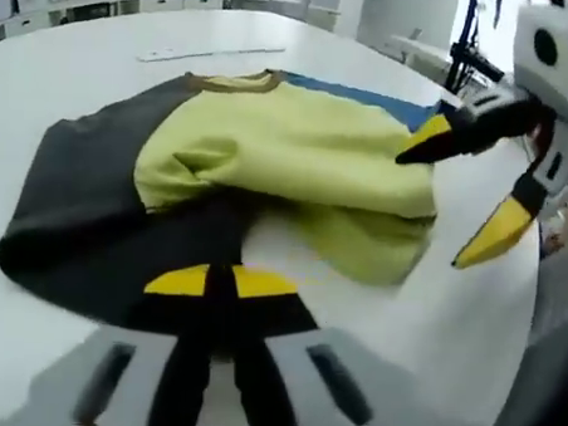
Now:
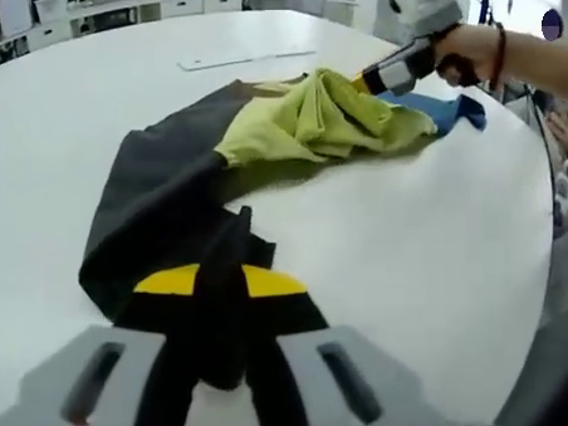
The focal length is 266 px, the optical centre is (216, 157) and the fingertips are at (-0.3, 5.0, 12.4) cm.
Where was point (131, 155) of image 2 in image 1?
[56, 146]
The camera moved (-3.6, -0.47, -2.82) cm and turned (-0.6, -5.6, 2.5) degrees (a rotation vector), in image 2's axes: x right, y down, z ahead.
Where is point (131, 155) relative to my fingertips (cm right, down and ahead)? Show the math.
Same point in image 1: (56, 146)
Lens distortion: too large to triangulate
Estimated depth ≈ 23.7 cm
Right of the camera ≈ -7.9 cm
Down from the camera ≈ -0.2 cm
From the fingertips = (right, down, depth) - fingertips = (-7.9, -0.2, 23.7) - (-0.3, 5.0, 12.4) = (-7.6, -5.2, 11.3) cm
Would closing now pinch that exact spot? no
